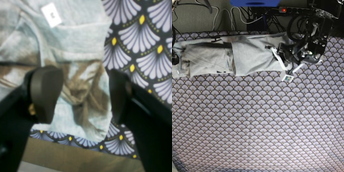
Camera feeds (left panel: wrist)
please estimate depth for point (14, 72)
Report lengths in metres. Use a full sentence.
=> The range from the camera to point (14, 72) is 0.125 m.
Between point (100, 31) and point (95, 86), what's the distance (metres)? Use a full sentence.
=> From point (100, 31) to point (95, 86) it is 0.053 m.
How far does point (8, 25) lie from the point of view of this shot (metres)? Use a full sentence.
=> Measured from the camera, point (8, 25) is 0.121 m away.
